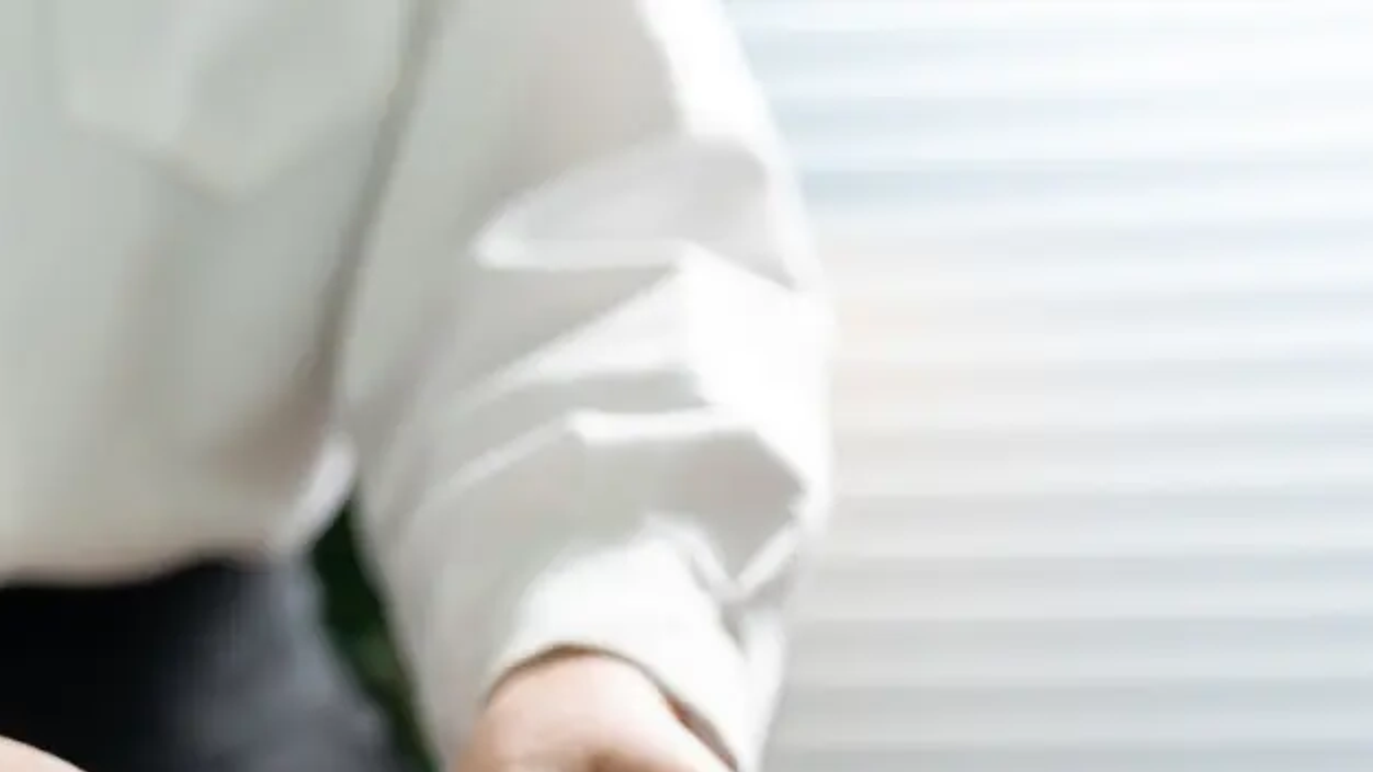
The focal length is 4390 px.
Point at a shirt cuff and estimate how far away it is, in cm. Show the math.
Location: (643, 637)
Opposite edges: (527, 586), (759, 694)
Span in pixels = sqrt((759 - 527)^2 + (694 - 586)^2) = 256 px
Actual span: about 5.8 cm
Distance = focal length * actual span / span in pixels = 4390 * 5.8 / 256 = 99.5 cm
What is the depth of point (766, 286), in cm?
111.1
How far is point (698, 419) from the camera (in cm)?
104.8
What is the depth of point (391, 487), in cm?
111.9
